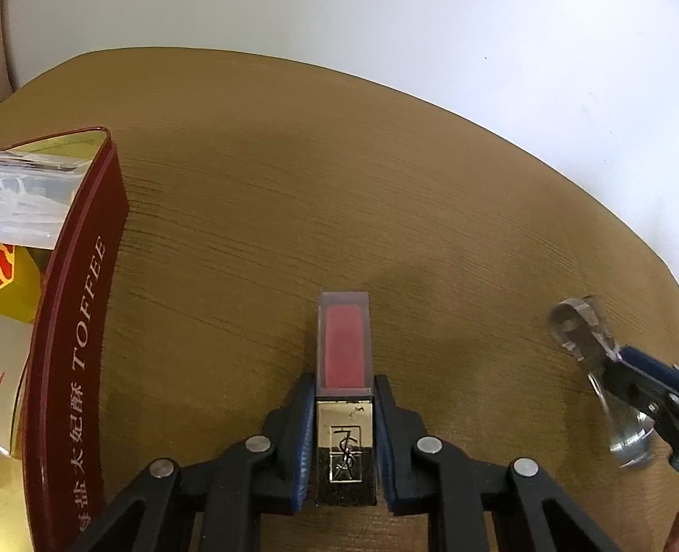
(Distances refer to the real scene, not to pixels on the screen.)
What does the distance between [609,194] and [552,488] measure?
0.53 metres

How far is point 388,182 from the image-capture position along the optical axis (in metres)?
0.24

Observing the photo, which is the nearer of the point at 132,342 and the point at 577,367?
the point at 132,342

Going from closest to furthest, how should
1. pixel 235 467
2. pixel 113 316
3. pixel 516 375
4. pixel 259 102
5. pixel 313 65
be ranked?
pixel 235 467
pixel 113 316
pixel 516 375
pixel 259 102
pixel 313 65

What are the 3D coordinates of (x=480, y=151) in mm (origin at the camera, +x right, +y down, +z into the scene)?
(158, -142, 318)

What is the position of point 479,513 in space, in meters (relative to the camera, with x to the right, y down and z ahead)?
(0.030, 0.050, 0.049)

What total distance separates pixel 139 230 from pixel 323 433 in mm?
158

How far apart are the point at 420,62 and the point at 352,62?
87mm

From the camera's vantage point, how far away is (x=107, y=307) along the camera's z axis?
0.448 ft

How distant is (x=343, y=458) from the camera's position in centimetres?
9.1

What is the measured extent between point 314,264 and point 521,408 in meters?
0.15

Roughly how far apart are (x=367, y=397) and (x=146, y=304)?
121 mm

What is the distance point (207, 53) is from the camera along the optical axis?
33.7 cm

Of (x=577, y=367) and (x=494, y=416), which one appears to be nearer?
(x=494, y=416)

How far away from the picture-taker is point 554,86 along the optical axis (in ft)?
0.95

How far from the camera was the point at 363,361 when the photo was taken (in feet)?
0.36

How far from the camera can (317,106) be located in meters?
0.29

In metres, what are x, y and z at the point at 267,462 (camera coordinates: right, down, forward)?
(-0.019, 0.048, 0.071)

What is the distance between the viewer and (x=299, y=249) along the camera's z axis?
0.18 m

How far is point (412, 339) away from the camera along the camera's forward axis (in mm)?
169

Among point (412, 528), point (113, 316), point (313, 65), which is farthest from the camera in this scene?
point (313, 65)

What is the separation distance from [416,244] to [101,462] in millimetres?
223

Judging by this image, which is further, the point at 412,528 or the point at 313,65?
the point at 313,65
